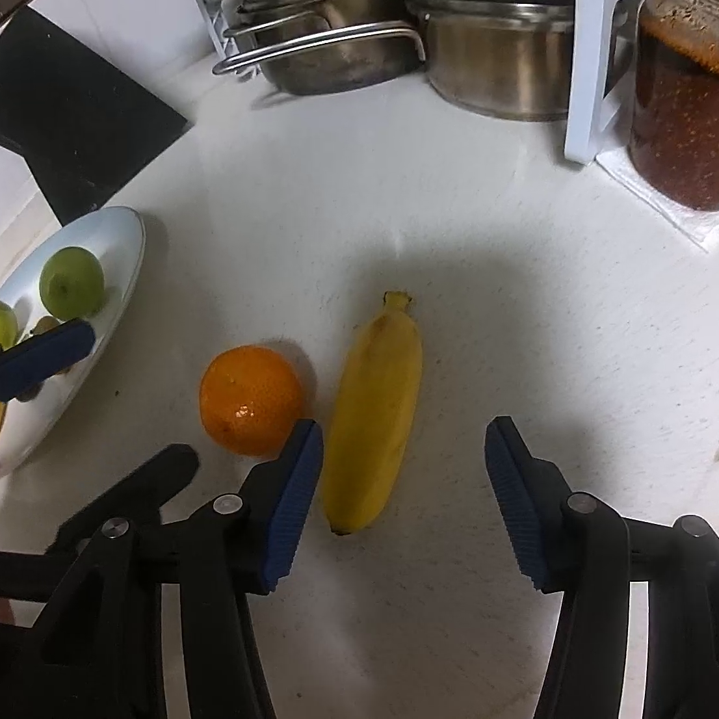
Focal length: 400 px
The plate at (113, 233) is placed, relative to the banana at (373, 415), to the left in this shot.
Pushing the plate at (113, 233) to the banana moves it, in depth from the camera, closer
Left/right direction to push the banana to the green apple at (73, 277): left.
For the banana versus the plate at (113, 233) in the camera frame, the vertical direction is down.
The way the banana must go, vertically in the frame, to land at the green apple is up.
